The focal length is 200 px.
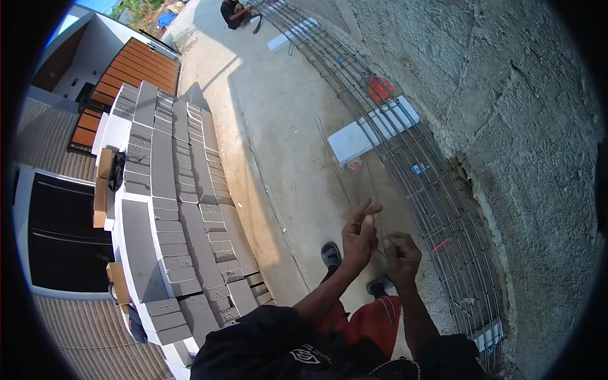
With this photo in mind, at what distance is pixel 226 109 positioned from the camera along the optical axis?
6.112 ft

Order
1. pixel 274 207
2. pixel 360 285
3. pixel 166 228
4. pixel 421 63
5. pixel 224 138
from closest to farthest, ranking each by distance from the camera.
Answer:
pixel 421 63, pixel 166 228, pixel 360 285, pixel 274 207, pixel 224 138

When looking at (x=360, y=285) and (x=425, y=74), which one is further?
(x=360, y=285)

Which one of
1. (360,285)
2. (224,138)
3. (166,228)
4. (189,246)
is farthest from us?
(224,138)

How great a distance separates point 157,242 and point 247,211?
2.759 feet

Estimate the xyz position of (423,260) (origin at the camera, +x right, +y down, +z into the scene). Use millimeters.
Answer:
(676, 436, 983)

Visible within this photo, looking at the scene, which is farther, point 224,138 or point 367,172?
point 224,138

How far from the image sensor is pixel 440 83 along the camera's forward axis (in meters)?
0.638

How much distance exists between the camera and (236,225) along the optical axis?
151.9 cm

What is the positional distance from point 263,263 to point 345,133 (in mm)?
1150

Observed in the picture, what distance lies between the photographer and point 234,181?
1653mm

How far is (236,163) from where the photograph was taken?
66.51 inches

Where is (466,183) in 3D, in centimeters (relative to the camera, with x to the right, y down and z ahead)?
(91.7, -2.6, 88.8)

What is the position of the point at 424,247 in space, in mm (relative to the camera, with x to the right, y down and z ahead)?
(692, 363, 1021)

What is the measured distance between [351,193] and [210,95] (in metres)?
2.220

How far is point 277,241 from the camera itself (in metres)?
1.421

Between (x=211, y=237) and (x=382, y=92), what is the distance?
5.133 feet

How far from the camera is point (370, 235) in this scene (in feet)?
1.096

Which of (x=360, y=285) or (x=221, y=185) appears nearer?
(x=360, y=285)

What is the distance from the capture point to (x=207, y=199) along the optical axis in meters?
1.358

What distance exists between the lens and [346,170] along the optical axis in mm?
1266

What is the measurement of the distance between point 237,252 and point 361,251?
1254mm

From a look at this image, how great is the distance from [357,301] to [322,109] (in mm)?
1368
